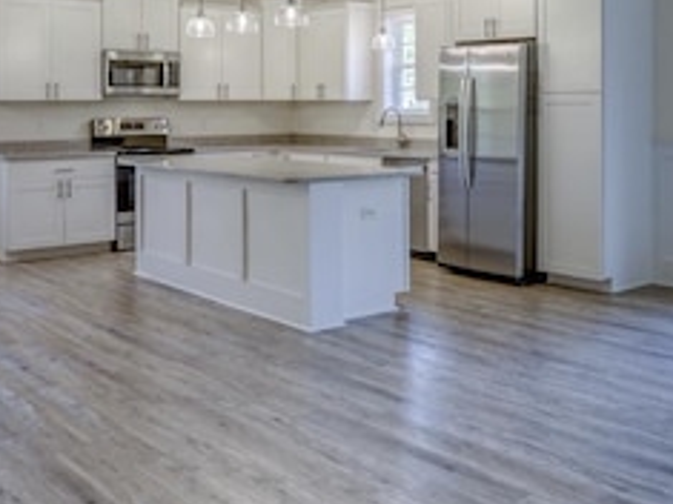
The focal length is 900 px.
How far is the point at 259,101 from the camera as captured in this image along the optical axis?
9.69 meters

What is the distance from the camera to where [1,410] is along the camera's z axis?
435 centimetres

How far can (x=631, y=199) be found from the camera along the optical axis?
6217 millimetres

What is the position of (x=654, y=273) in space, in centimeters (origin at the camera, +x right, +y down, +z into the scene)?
(236, 17, 643)

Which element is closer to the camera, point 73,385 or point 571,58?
point 73,385

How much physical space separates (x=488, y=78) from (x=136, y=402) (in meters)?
3.55

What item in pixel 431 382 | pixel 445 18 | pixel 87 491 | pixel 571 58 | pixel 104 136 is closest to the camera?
pixel 87 491

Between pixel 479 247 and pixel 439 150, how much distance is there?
875 mm

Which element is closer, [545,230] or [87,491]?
[87,491]

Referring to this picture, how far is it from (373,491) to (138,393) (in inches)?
62.0

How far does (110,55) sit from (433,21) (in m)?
3.01

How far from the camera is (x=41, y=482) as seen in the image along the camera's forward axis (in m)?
3.58

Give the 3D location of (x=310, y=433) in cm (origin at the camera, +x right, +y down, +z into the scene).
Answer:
(-7, 72, 387)

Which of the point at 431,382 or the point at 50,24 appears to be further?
the point at 50,24

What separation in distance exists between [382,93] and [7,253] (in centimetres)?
358

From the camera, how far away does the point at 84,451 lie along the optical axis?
3.85 meters

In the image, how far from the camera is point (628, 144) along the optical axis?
6.14 meters

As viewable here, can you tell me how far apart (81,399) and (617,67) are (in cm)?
394

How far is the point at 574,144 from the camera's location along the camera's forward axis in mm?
6181

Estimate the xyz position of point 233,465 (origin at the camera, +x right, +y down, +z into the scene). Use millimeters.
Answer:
(-349, 771, 3619)

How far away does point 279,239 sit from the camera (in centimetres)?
562

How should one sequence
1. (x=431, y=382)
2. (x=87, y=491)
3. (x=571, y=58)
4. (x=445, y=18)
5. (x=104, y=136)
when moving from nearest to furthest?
1. (x=87, y=491)
2. (x=431, y=382)
3. (x=571, y=58)
4. (x=445, y=18)
5. (x=104, y=136)

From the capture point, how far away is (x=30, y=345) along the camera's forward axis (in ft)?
17.8
